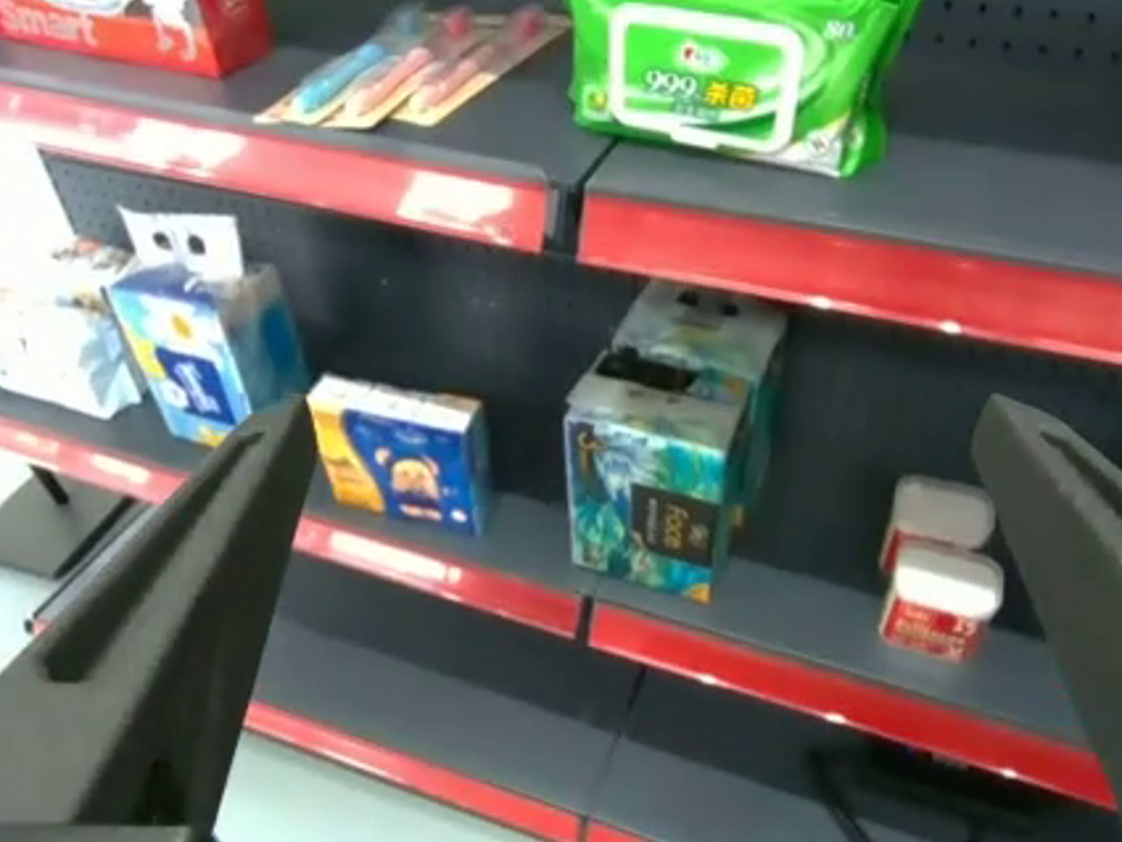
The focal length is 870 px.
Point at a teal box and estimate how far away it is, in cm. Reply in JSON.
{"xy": [207, 328], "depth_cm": 78.4}
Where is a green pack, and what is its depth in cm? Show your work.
Pixel: (729, 59)
Edges: (574, 73), (883, 73)
Apparent span = 883 - 574 = 309 px
True span: about 18.2 cm
Distance = focal length * true span / apparent span = 870 * 18.2 / 309 = 51.2 cm
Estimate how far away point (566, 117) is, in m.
0.580
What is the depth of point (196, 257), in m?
0.802
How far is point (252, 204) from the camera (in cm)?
99.1
